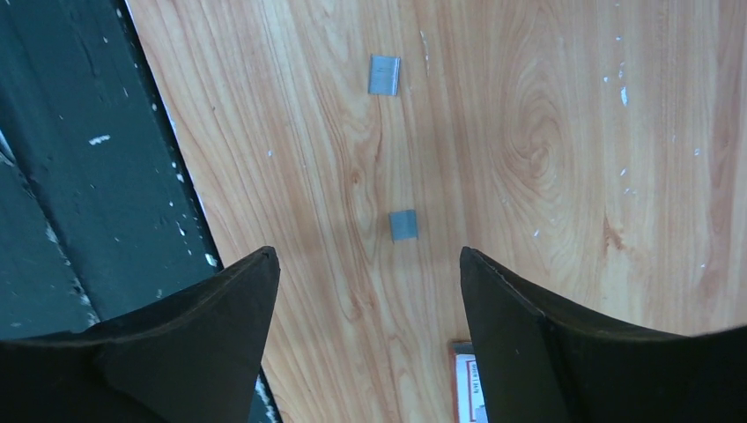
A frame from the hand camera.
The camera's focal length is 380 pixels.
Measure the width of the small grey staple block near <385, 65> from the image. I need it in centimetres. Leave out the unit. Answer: 1.3
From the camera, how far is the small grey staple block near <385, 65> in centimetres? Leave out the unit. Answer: 16.7
